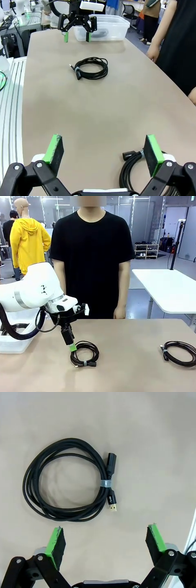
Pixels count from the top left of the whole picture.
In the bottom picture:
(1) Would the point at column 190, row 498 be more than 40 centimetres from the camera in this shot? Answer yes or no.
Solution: no
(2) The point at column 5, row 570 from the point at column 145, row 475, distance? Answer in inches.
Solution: Approximately 13.7 inches.
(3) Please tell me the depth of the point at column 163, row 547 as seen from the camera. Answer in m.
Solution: Estimated at 0.100 metres.
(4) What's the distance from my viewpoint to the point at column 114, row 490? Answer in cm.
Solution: Roughly 25.1 centimetres.
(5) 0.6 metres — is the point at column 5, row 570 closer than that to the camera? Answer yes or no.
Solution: yes
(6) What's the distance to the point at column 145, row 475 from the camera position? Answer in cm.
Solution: The point at column 145, row 475 sits about 25.4 centimetres away.
